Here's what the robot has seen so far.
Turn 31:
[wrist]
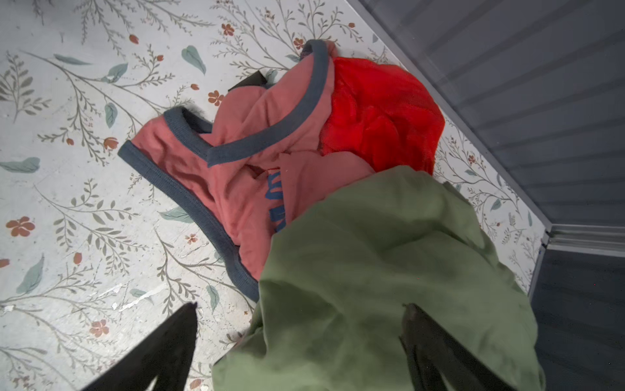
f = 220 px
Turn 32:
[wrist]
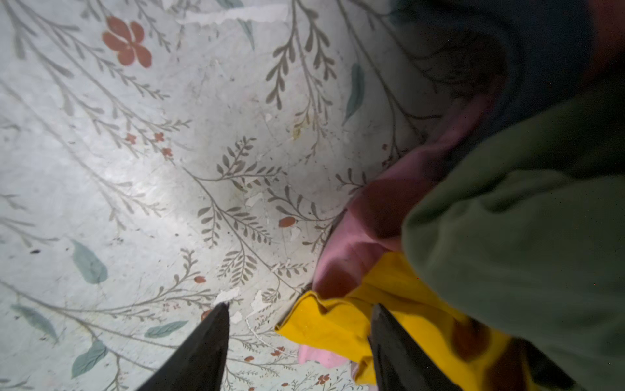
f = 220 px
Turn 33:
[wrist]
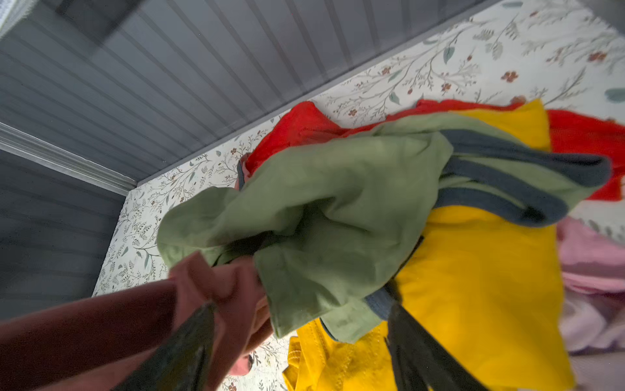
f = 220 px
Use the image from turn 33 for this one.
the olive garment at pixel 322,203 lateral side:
Right
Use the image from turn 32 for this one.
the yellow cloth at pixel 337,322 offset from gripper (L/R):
0.9 inches to the right
